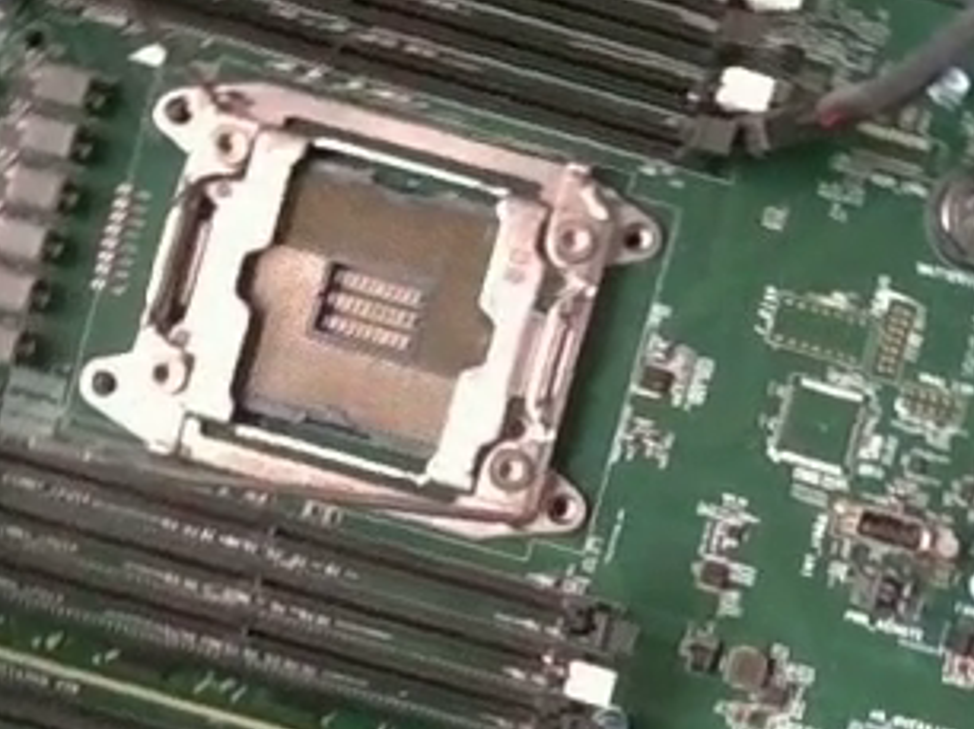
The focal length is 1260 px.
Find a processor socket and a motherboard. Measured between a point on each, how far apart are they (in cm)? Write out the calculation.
Processor socket: pixel (377, 281), depth ≈ 24.7 cm
Motherboard: pixel (198, 383), depth ≈ 24.3 cm
Difference across the image ≈ 4.0 cm
Depth difference = 24.7 − 24.3 = 0.4 cm
Distance = √(difference across the image² + depth difference²) = √(4.0² + 0.4²) = 4.0 cm
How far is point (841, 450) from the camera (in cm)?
25.0
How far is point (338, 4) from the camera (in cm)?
24.5
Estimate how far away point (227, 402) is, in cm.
24.3
